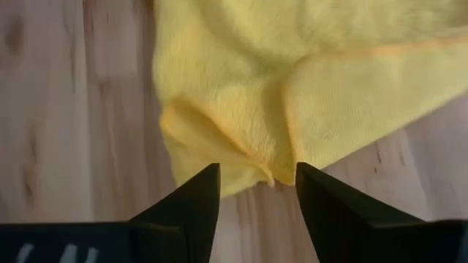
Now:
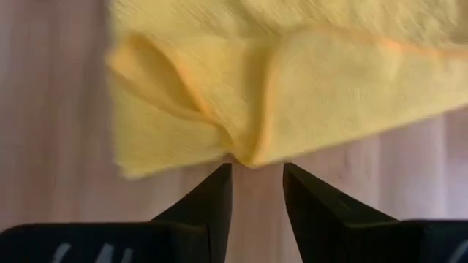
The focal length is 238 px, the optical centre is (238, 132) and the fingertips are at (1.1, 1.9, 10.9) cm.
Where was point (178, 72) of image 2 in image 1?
[213, 121]
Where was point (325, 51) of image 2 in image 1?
[327, 73]
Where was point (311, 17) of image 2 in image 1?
[308, 41]
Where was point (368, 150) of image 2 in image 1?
[397, 142]
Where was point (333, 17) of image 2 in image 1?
[328, 37]
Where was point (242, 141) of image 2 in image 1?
[279, 162]
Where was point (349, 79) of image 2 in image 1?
[357, 89]
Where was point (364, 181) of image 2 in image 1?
[400, 169]
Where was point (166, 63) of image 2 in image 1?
[202, 115]
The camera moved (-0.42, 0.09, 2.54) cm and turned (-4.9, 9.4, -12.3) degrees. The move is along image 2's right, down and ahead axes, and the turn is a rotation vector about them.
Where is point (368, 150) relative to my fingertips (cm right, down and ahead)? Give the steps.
In image 1: (397, 142)
Lens distortion: small
Corrected for the turn = (397, 142) rotated by (4.9, -9.4, 12.3) degrees = (342, 148)
Disparity in x = 342 − 368 = -26 px
Pixels from centre = 342 − 238 = 104 px
Depth = (focal length × move right − pixels from centre × move ahead) ÷ disparity = (238 × (-0.42) − 104 × 2.54) ÷ (-26) = (-99.96 − 264.16) ÷ (-26) = -364.12 ÷ (-26) = 14.0 cm
Right of the camera = (x − centre x) × depth ÷ focal length = (368 − 238) × 14.0 ÷ 238 = 7.6 cm
Down from the camera = (y − centre y) × depth ÷ focal length = (150 − 132) × 14.0 ÷ 238 = 1.1 cm
Offset = (right, down, depth) − fingertips = (7.6, 1.1, 14.0) − (1.1, 1.9, 10.9) = (6.5, -0.8, 3.1) cm
Between the fingers? no
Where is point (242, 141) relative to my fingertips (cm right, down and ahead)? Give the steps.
In image 1: (279, 162)
Lens distortion: small
Corrected for the turn = (279, 162) rotated by (4.9, -9.4, 12.3) degrees = (235, 145)
Disparity in x = 235 − 242 = -7 px, too small to triangulate
Depth ≈ 14.0 cm
Right of the camera = (x − centre x) × depth ÷ focal length = (242 − 238) × 14.0 ÷ 238 = 0.2 cm
Down from the camera = (y − centre y) × depth ÷ focal length = (141 − 132) × 14.0 ÷ 238 = 0.5 cm
Offset = (right, down, depth) − fingertips = (0.2, 0.5, 14.0) − (1.1, 1.9, 10.9) = (-0.9, -1.4, 3.1) cm
Between the fingers? no
